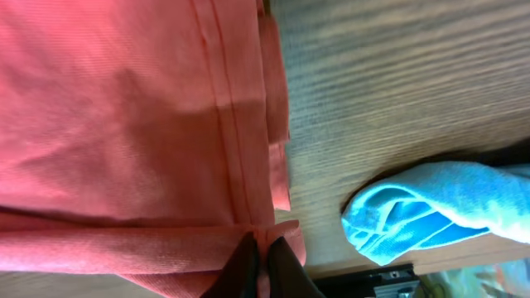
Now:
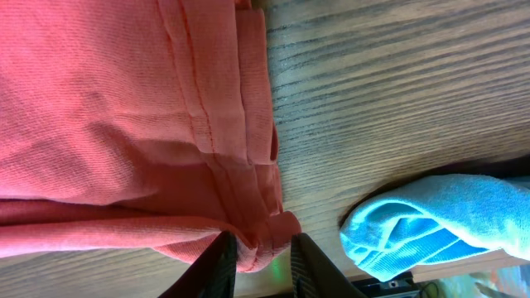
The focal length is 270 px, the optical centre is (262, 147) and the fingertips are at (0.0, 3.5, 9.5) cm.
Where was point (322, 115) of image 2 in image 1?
[323, 106]
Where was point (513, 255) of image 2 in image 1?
[499, 234]
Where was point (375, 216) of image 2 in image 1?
[373, 201]
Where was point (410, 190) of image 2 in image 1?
[404, 176]
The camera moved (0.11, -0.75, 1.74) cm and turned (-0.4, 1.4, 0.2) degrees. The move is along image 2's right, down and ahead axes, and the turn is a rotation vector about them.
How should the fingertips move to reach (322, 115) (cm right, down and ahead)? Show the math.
Match in image 1: (323, 106)
Lens distortion: small
With the camera's turn undone = (323, 106) rotated by (0.4, -1.4, -0.2) degrees = (316, 104)
Shift in y = 104 − 115 = -11 px
Pixels from centre = 104 − 147 = -43 px
Depth = (focal length × move down − pixels from centre × move ahead) / shift = (270 × (-0.75) − (-43) × 1.74) / (-11) = (-202.5 − (-74.82)) / (-11) = -127.68 / (-11) = 11.6 cm
Right of the camera = (x − centre x) × depth / focal length = (322 − 262) × 11.6 / 270 = 2.6 cm
Down from the camera = (y − centre y) × depth / focal length = (115 − 147) × 11.6 / 270 = -1.4 cm
From the fingertips = (right, down, depth) − fingertips = (2.6, -1.4, 11.6) − (0.0, 3.5, 9.5) = (2.6, -4.9, 2.1) cm
Would closing now pinch that exact spot? no
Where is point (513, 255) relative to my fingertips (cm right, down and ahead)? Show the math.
Match in image 1: (499, 234)
Lens distortion: small
With the camera's turn undone = (499, 234) rotated by (0.4, -1.4, -0.2) degrees = (487, 229)
Shift in x = 487 − 513 = -26 px
Pixels from centre = 487 − 262 = 225 px
Depth = (focal length × move right − pixels from centre × move ahead) / shift = (270 × 0.11 − 225 × 1.74) / (-26) = (29.7 − 391.5) / (-26) = -361.8 / (-26) = 13.9 cm
Right of the camera ≈ 13.1 cm
Down from the camera ≈ 5.6 cm
From the fingertips = (right, down, depth) − fingertips = (13.1, 5.6, 13.9) − (0.0, 3.5, 9.5) = (13.1, 2.1, 4.4) cm
Would closing now pinch that exact spot? no
